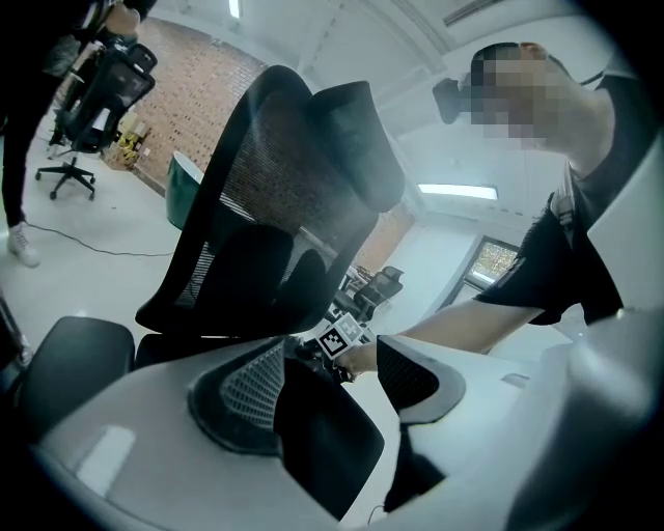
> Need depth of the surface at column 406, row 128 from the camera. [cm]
164.6
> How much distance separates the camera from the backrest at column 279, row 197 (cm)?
27.2
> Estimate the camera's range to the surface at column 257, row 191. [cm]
23.9
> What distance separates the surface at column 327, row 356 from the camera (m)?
0.329
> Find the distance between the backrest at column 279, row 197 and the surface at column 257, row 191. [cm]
4.4
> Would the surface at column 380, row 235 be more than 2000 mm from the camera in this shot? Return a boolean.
true
